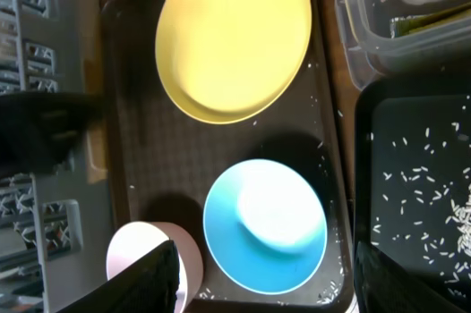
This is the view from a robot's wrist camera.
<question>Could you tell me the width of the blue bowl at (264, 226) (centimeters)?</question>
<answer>12 cm or so.</answer>
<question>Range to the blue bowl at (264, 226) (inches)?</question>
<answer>12 in.</answer>
